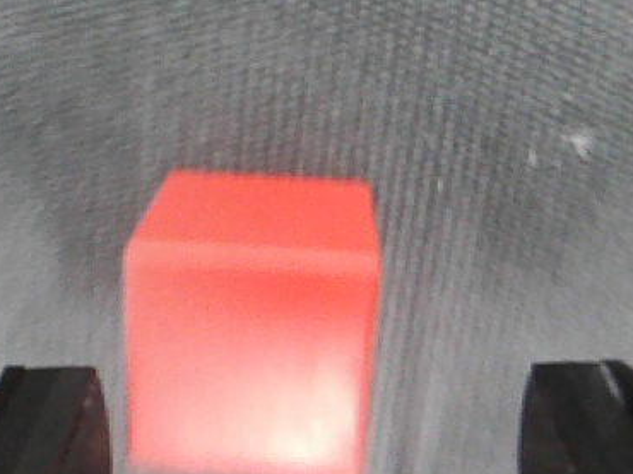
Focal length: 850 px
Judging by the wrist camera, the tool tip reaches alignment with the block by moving up.
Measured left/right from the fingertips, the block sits 0.3 in to the left.
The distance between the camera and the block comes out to 4.2 in.
